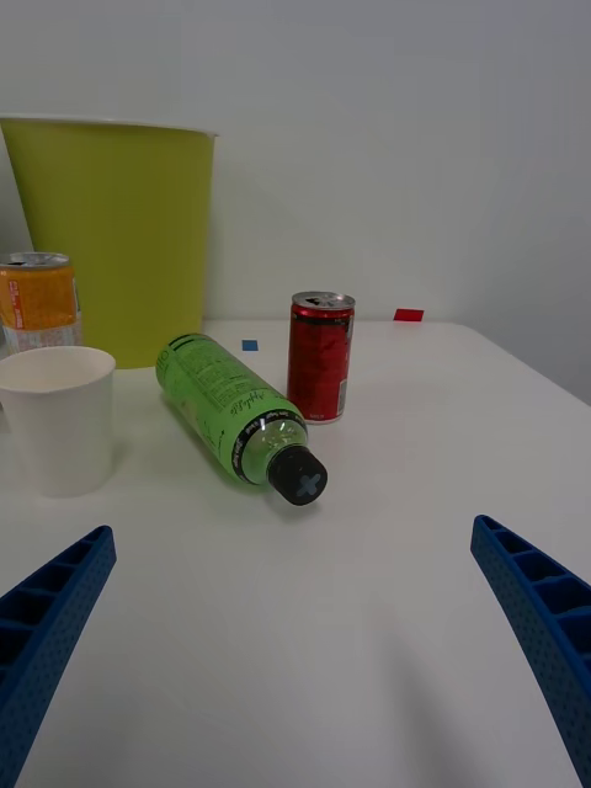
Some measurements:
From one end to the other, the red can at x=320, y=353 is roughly 0.111 m.
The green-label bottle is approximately 0.064 m in width.
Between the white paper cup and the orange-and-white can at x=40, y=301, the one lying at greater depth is the orange-and-white can.
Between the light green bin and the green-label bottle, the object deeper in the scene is the light green bin.
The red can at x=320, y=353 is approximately 0.050 m in width.
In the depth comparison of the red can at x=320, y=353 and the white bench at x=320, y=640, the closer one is the white bench.
